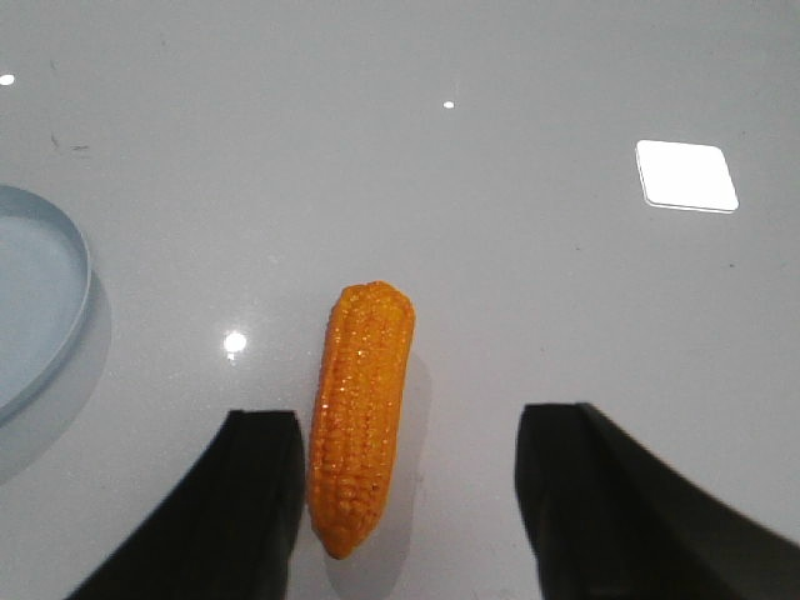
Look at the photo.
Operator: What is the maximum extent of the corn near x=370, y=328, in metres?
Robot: about 0.133 m
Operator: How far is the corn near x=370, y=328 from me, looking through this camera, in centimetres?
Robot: about 30.7 cm
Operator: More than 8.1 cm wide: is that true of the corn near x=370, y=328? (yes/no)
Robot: no
